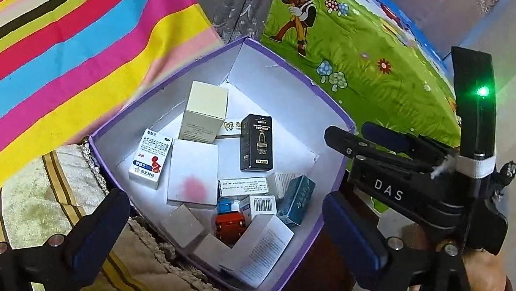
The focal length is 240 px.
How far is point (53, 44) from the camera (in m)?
0.257
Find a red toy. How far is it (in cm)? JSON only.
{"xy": [231, 227], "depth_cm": 27.4}
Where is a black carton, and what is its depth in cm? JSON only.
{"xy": [257, 143], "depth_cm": 34.5}
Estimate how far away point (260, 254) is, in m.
0.226
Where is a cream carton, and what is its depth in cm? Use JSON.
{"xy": [204, 110], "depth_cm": 28.5}
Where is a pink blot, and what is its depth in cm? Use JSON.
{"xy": [193, 179], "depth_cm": 30.1}
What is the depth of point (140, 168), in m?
0.280
